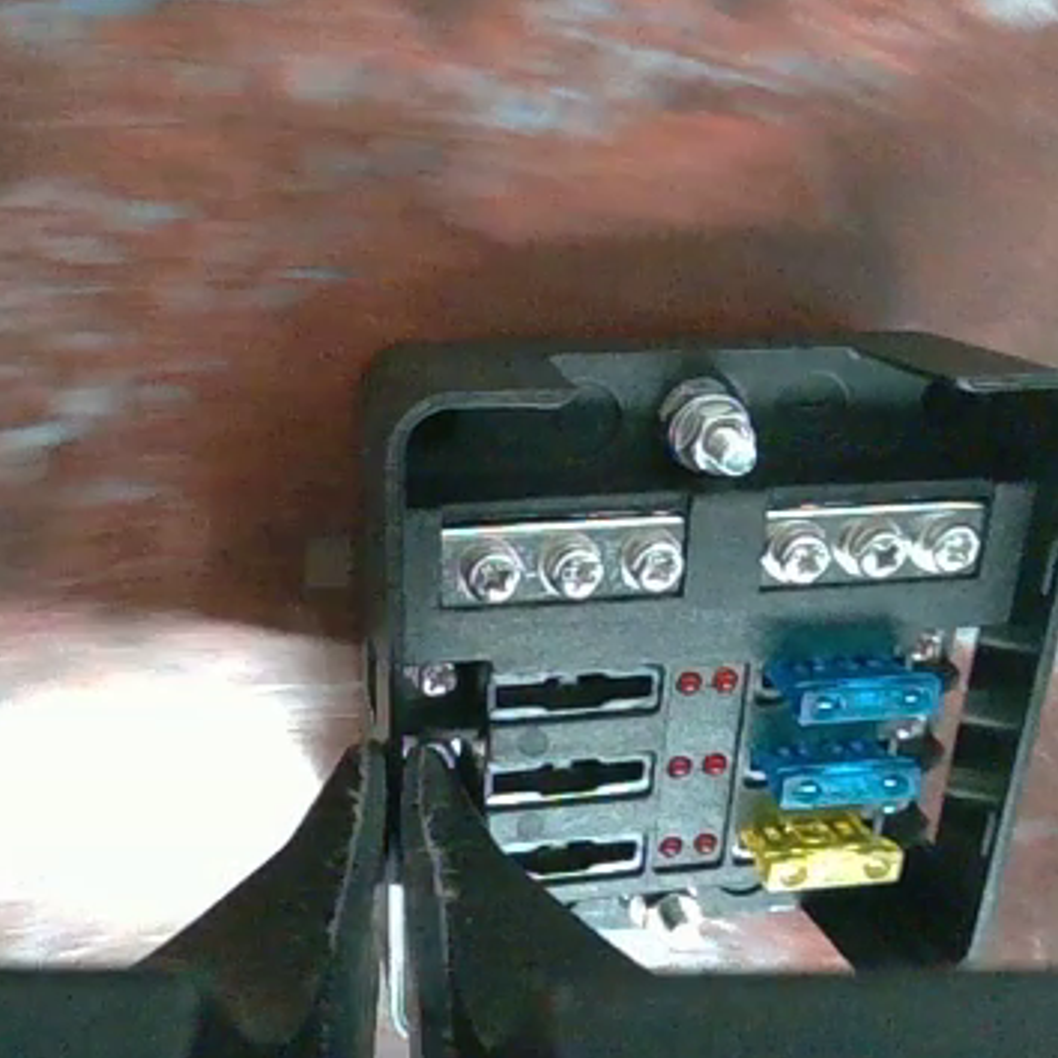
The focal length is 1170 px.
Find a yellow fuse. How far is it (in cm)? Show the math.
Location: (808, 850)
Opposite edges: (751, 851), (901, 851)
Size in pixels = 901 - 751 = 150 px
Physical size: about 2.0 cm
Depth = focal length * physical size / size in pixels = 1170 * 2.0 / 150 = 15.6 cm
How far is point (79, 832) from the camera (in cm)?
16.8
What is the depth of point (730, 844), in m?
0.15
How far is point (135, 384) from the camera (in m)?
0.14
